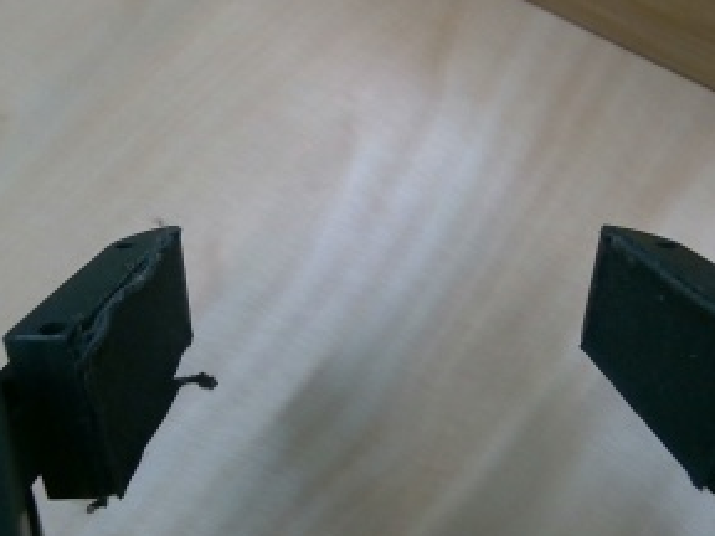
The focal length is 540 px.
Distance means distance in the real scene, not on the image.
Pixel (517, 281) and pixel (232, 460) sit about 8 centimeters from each other.
From the lens, pixel (43, 318) is about 6 centimeters away.
Measured from the camera, pixel (232, 348) is 13 centimeters away.
The depth at pixel (572, 6) is 15 centimeters.
Relative to the camera, pixel (587, 35) sits at a depth of 15 centimeters.
